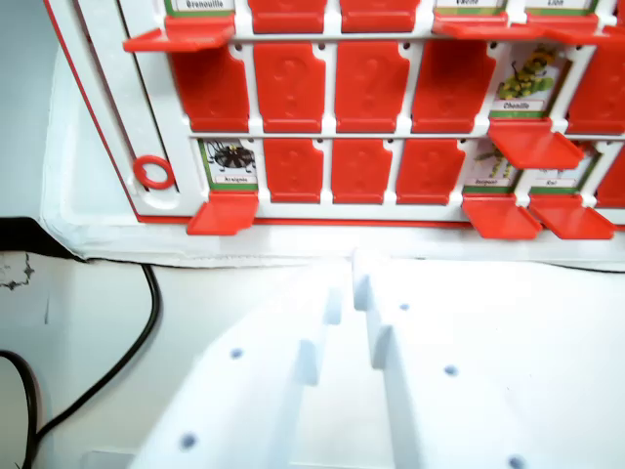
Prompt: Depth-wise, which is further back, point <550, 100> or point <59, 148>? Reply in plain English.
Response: I think point <59, 148>.

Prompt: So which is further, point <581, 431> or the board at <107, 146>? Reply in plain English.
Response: Point <581, 431>, I'd say.

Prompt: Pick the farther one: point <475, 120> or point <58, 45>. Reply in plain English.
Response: Farther: point <58, 45>

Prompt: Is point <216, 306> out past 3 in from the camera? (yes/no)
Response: yes

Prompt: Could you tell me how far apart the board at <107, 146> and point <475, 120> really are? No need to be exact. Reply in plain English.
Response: My estimate is 6 in.

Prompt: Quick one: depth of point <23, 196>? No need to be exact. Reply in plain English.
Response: 7 in from the camera.

